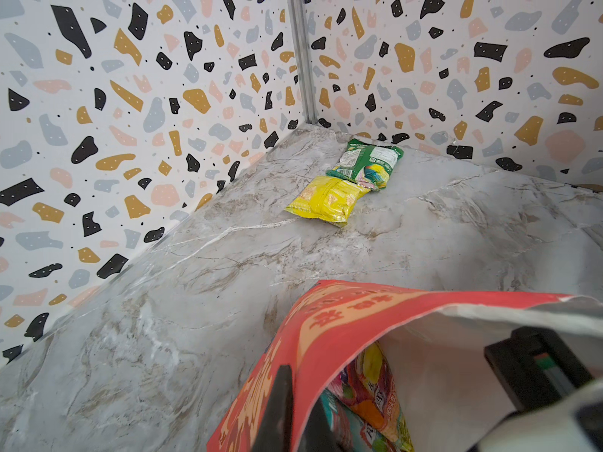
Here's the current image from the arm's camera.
Q: If I drew a straight line from the green packet at (369, 162) to the yellow packet at (325, 200), how long would it be? I need it in m. Digits only.
A: 0.146
Q: How far is the green packet at (369, 162) from where the picture was taken? I need it in m. Digits only.
A: 0.544
Q: What depth would a depth sensor at the camera report for the yellow packet at (325, 200)? I need it in m. Digits only.
A: 0.473
Q: What's the camera's distance to the surface at (319, 205)? I need it in m. Digits only.
A: 0.472
Q: Please report the distance between the lens and the surface at (56, 153). I need it in m. Digits only.
A: 0.406
Q: As seen in the photo, which lies farther from the camera: the surface at (561, 16) or the surface at (228, 37)?
A: surface at (228, 37)
Q: is the surface at (299, 281) nearer to camera compared to the surface at (395, 183)
Yes or no?
A: yes
Q: If I'm looking through this camera, how far away is the surface at (424, 24)? I need it in m. Digits only.
A: 0.526
